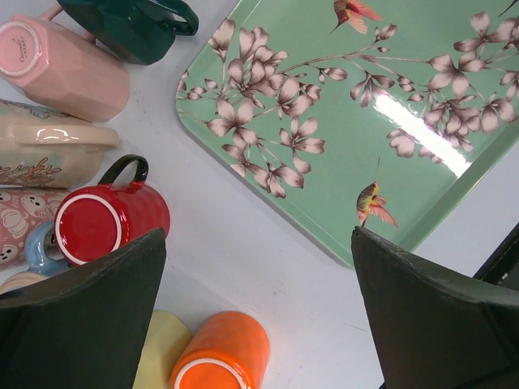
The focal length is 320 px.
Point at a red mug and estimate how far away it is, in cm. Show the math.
Pixel: (100, 218)
Endpoints: (55, 227), (157, 191)
Size in pixels = √((157 − 55)² + (227 − 191)²) = 108 px
Physical size ≈ 10.7 cm
Distance from the camera = focal length × physical size / size in pixels = 320 × 10.7 / 108 = 31.7 cm
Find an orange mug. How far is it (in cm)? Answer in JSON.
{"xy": [225, 356], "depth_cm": 28.4}
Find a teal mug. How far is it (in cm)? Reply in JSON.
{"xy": [139, 30], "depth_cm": 31.8}
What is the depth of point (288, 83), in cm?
34.3
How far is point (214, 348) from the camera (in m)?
0.289
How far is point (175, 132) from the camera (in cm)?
36.9
